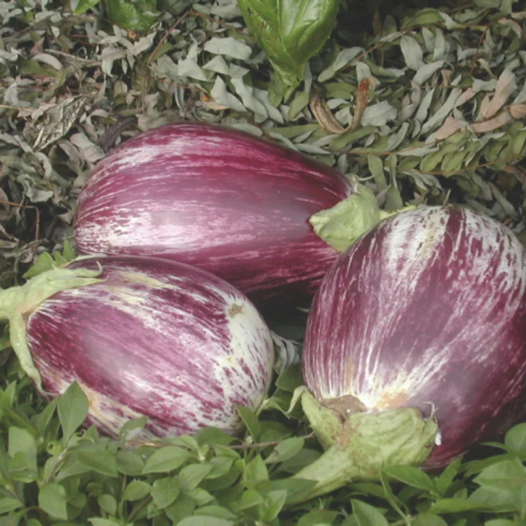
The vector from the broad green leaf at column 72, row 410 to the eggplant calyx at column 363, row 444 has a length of 13.7 cm.
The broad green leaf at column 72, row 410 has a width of 1.4 cm.
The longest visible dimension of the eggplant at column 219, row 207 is 16.9 cm.
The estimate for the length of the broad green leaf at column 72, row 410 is 2.8 cm.
